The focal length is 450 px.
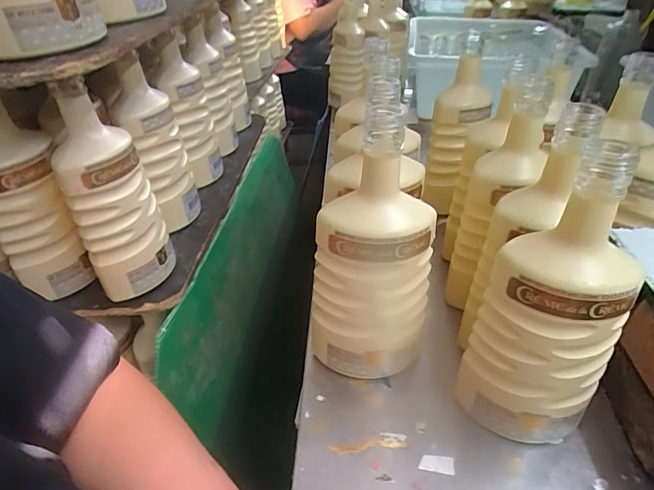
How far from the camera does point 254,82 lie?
1068 millimetres

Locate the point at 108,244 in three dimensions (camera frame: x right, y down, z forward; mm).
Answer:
(-229, -1, 474)

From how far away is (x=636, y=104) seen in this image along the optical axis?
48.7 centimetres

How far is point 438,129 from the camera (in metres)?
0.603

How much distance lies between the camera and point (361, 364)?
0.432 metres

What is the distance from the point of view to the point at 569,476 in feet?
1.202

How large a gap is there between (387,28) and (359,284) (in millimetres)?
532

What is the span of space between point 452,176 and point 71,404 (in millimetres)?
523

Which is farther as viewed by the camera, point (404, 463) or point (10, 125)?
point (10, 125)

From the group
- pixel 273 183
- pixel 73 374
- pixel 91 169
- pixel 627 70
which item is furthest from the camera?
pixel 273 183

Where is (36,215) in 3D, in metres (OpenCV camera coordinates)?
(-0.299, -0.030, 0.464)

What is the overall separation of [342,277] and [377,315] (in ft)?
0.155

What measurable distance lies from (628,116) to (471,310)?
28.8cm

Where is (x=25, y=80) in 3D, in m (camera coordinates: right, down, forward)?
(-0.228, -0.125, 0.342)

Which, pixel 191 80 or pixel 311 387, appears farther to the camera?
pixel 191 80

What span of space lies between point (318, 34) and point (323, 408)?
3.172 ft

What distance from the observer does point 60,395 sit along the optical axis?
272 mm

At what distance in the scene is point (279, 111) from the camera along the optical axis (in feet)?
4.351

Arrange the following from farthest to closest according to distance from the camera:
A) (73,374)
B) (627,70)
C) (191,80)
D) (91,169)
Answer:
1. (191,80)
2. (627,70)
3. (91,169)
4. (73,374)

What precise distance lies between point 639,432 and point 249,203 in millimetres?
590

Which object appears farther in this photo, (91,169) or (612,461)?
(91,169)

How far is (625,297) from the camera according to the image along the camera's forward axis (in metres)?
0.302

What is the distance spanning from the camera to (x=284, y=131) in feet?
4.722
